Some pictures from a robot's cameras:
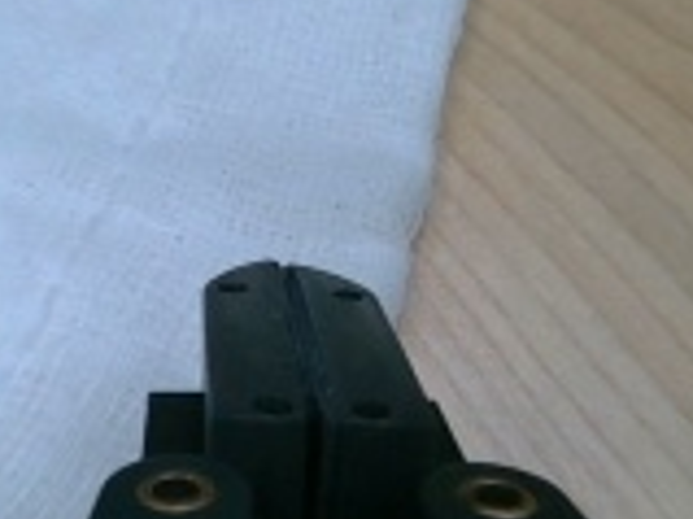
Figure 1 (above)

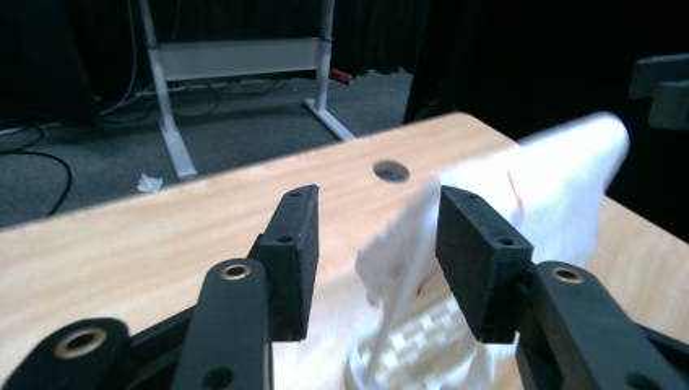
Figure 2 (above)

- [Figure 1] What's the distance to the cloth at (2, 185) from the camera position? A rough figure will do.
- 14 centimetres.
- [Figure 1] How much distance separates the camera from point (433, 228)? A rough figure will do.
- Looks like 15 centimetres.
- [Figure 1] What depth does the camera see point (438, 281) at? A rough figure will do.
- 15 centimetres, roughly.
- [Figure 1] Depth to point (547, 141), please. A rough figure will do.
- The camera is 17 centimetres from point (547, 141).
